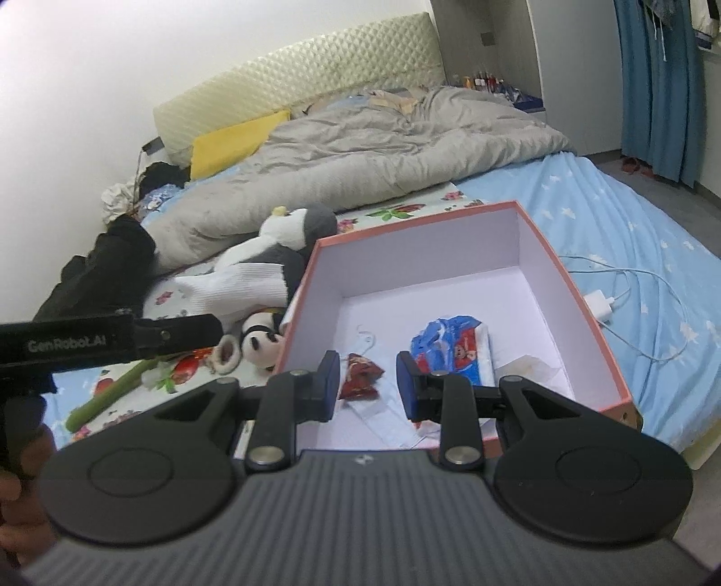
How far away from the viewer does point <147, 261> sit? Give it in m. Roughly is fine.
0.8
depth from camera for point <136, 105>
Give it in m. Roughly is fine.
1.6
What's nearer the camera in this picture, point <138, 62> or point <440, 359>?
point <440, 359>
Check which of point <149, 160> and point <531, 167> is farther from the camera.
point <149, 160>
i need the depth for point <130, 110>
Give it in m. Roughly is fine.
1.6
How distant is point <130, 110> from point <531, 167>? Give it in m. Roughly is fine.
2.3
